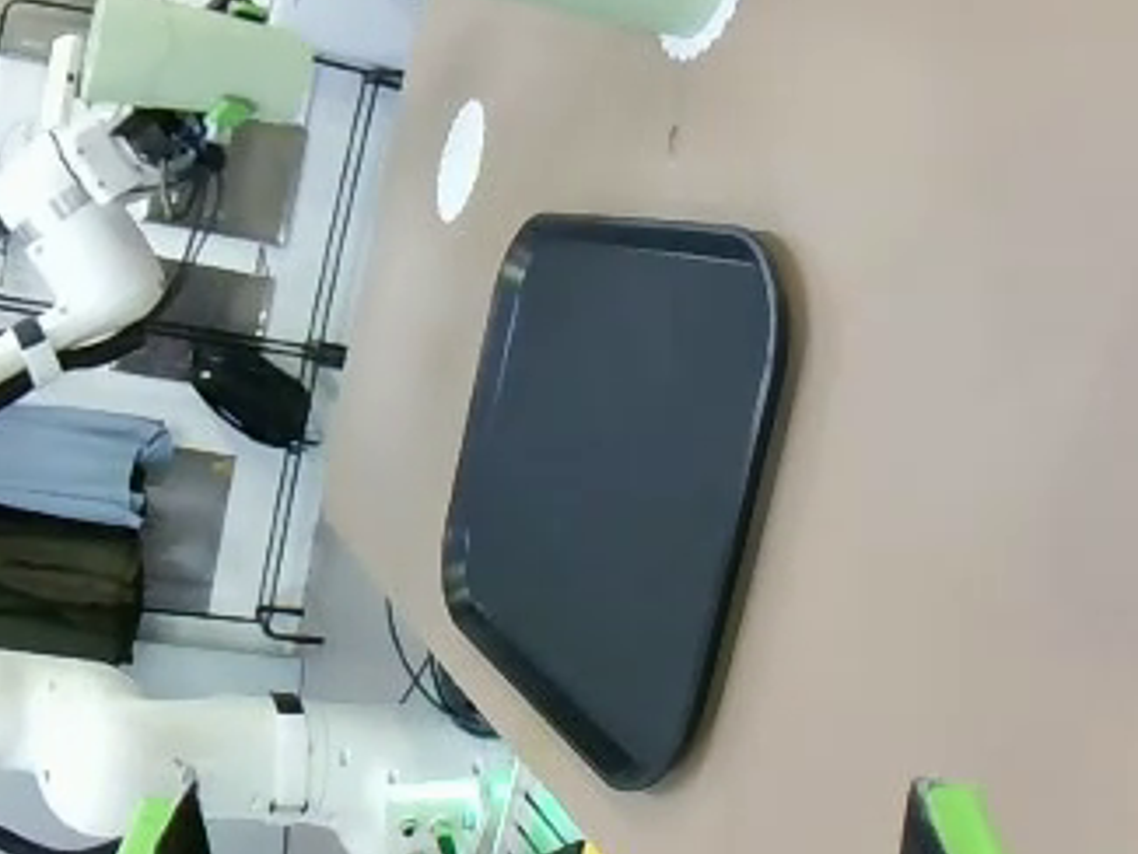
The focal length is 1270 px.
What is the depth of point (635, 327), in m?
0.650
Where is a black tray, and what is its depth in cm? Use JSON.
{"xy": [639, 337], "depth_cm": 64.3}
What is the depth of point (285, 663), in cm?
461.1
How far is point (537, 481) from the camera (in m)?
0.738
